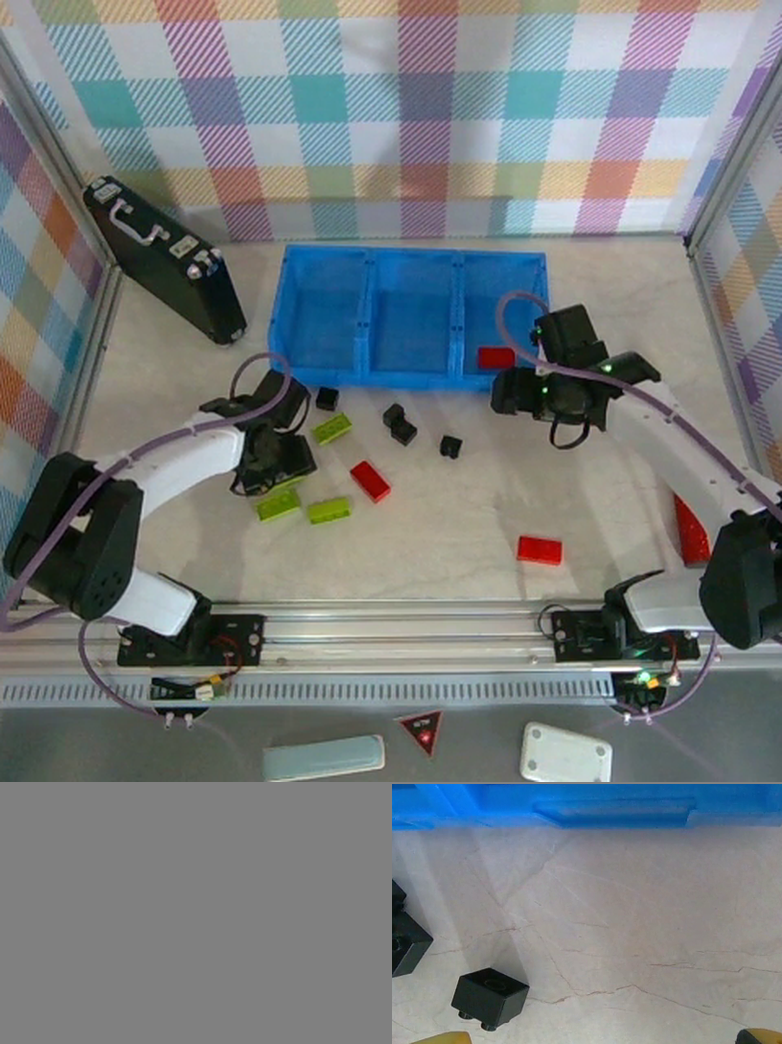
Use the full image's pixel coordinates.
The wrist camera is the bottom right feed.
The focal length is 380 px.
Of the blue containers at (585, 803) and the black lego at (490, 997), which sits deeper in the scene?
black lego

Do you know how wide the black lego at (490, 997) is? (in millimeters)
43

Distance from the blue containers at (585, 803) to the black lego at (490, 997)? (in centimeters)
11.8

